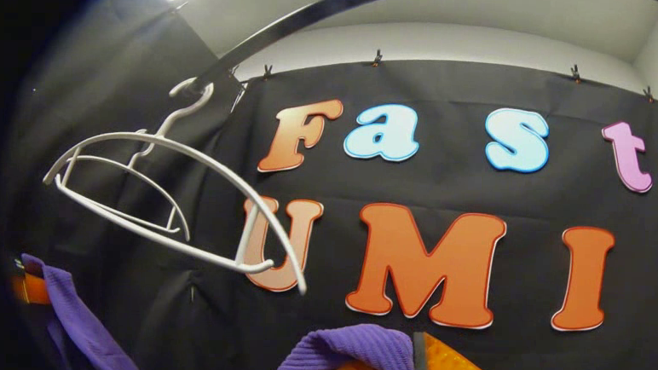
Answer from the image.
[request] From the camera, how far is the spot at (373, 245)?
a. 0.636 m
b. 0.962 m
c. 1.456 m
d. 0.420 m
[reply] a
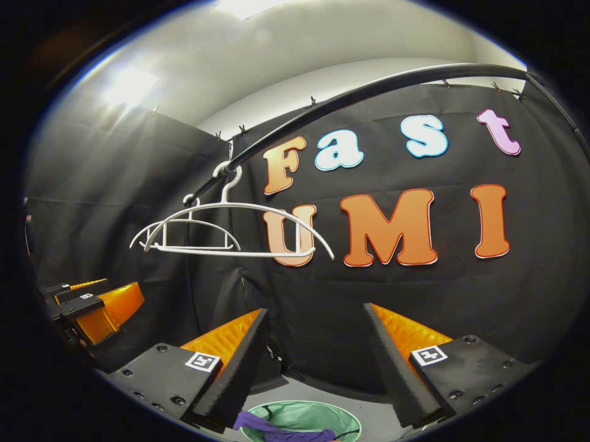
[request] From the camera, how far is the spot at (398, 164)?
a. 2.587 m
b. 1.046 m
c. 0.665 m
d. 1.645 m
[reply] c
